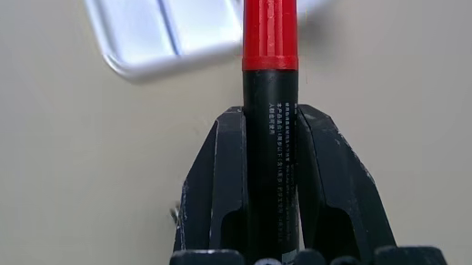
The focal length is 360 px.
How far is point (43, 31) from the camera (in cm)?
19.8
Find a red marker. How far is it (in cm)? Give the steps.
Position in the image: (270, 16)
Opposite edges: (245, 115), (296, 115)
Apparent size = 296 - 245 = 51 px
Actual size: about 1.7 cm
Depth = focal length * actual size / apparent size = 360 * 1.7 / 51 = 12.0 cm
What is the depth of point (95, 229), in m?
0.187
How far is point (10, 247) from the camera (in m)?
0.175
